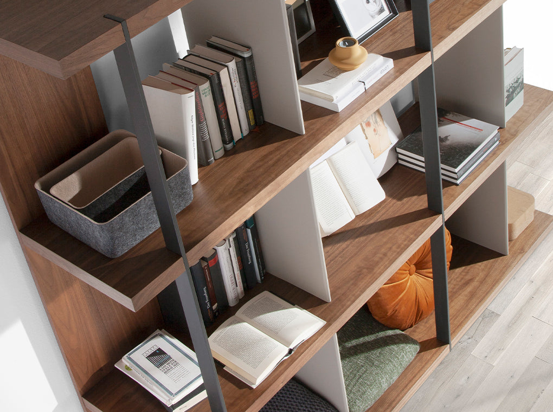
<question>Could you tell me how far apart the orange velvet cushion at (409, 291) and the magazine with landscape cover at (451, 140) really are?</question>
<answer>About 1.4 ft.</answer>
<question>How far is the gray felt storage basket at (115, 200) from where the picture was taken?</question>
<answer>About 6.3 ft.</answer>
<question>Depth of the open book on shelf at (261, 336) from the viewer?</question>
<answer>About 7.3 ft.</answer>
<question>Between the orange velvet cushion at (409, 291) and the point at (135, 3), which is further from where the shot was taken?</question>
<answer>The orange velvet cushion at (409, 291).</answer>
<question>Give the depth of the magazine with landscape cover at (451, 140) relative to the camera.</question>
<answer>About 8.7 ft.</answer>
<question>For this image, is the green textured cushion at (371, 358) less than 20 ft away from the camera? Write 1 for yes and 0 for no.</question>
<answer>1</answer>
